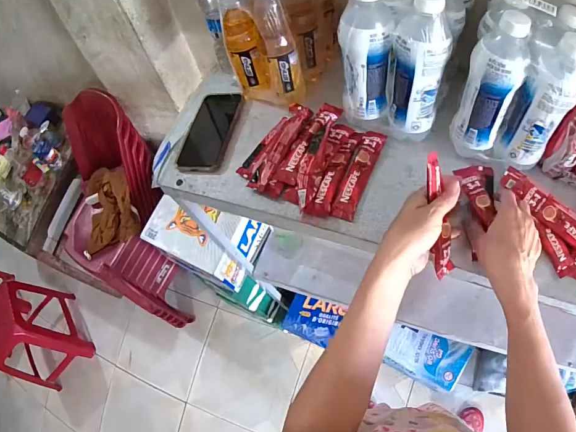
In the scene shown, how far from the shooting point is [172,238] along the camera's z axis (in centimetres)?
84.2

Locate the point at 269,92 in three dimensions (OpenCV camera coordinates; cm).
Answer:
(-3.4, -18.3, 54.6)

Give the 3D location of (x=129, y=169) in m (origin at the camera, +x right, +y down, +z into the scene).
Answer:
(-0.424, -0.134, 0.939)

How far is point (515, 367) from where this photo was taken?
0.306m

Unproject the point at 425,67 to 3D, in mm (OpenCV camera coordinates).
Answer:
(138, -167, 372)

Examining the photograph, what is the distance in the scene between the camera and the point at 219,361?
4.510ft

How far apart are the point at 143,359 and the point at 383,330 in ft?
4.628

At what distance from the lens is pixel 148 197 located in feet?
3.319

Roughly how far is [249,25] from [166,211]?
0.521m

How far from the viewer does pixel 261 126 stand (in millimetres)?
564

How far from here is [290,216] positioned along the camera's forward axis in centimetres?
48.7

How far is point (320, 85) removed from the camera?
1.941ft

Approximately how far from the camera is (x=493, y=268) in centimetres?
33.3

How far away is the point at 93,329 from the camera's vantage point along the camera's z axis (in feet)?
5.214

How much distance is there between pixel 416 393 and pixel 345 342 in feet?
3.472

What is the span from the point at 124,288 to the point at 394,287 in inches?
39.75
